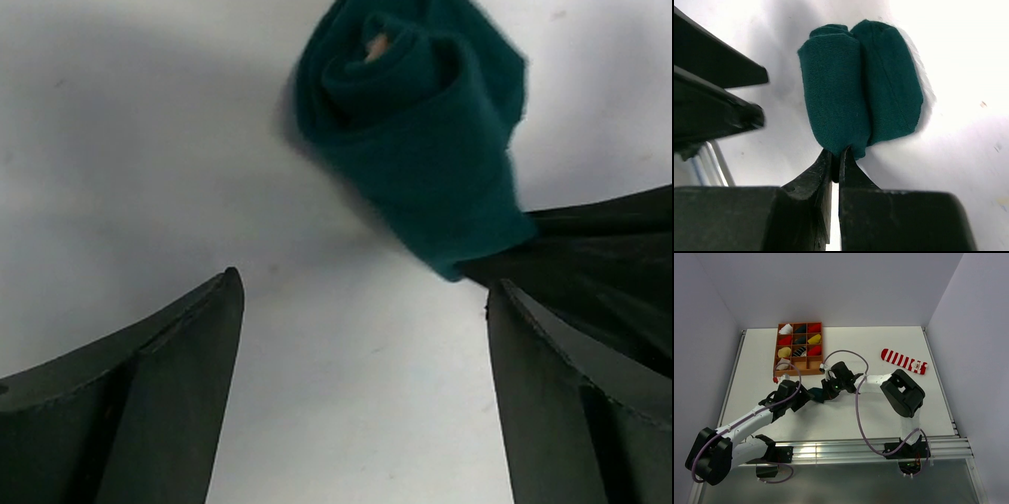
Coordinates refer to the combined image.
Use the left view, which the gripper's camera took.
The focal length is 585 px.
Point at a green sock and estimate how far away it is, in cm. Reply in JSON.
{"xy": [413, 135], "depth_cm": 15.5}
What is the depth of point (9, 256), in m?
0.142
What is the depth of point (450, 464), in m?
0.282
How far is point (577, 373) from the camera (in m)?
0.086
